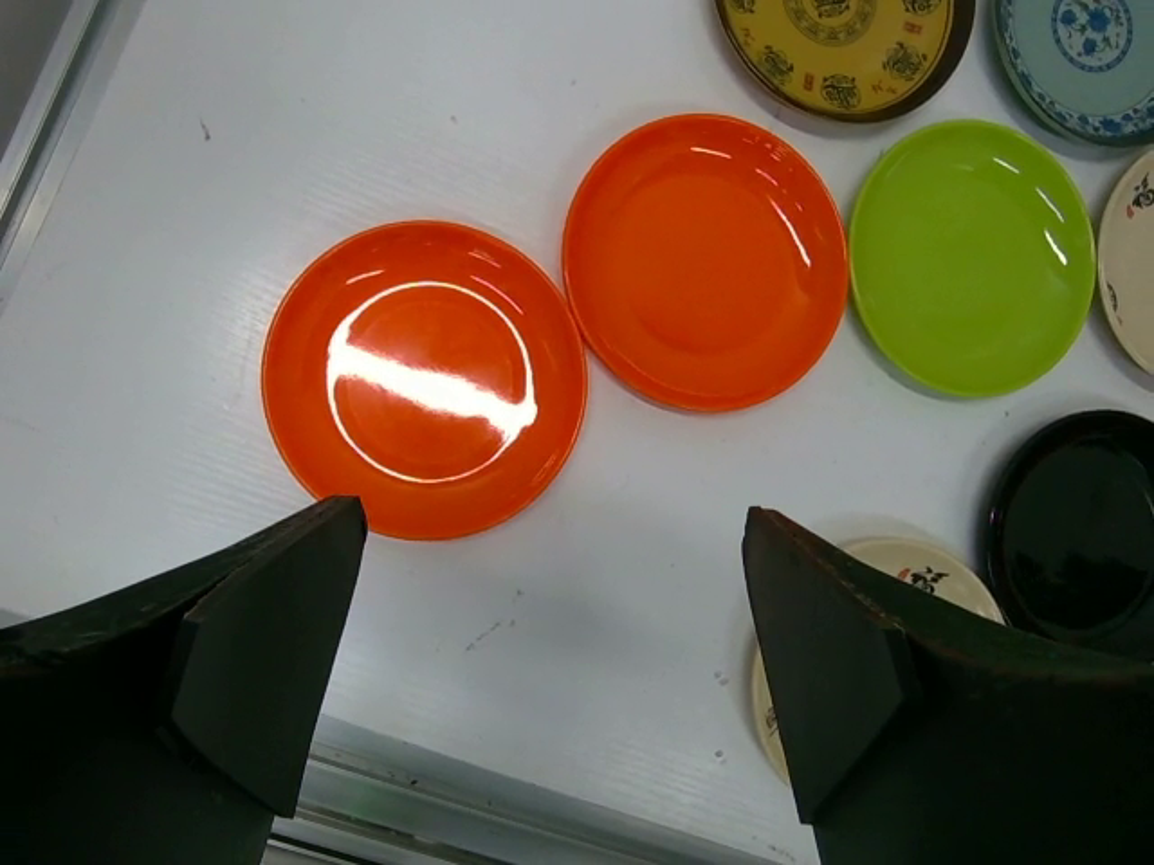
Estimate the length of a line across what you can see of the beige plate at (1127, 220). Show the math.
Physical size ~ 10.1 cm
Edge pixels: (1126, 173), (1126, 350)
Size in the image = 350 - 173 = 177 px
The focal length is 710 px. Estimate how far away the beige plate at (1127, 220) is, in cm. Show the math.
Distance = focal length * physical size / size in the image = 710 * 10.1 / 177 = 40.5 cm
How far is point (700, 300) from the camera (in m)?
0.369
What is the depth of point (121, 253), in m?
0.325
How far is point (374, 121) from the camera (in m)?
0.344
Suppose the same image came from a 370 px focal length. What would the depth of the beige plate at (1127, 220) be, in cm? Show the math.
Distance = focal length * physical size / size in the image = 370 * 10.1 / 177 = 21.1 cm
